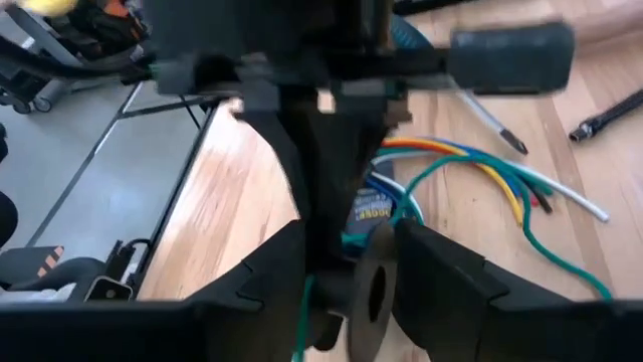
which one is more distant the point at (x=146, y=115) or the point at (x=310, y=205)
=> The point at (x=146, y=115).
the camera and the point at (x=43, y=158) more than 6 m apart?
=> Nope.
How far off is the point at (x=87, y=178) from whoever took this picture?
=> 2.02 m.
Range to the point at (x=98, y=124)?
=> 2.38 m.
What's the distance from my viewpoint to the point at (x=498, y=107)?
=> 0.32 m.
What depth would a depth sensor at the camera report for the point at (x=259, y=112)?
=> 0.14 m.
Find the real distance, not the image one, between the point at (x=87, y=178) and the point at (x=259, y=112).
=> 2.35 m.
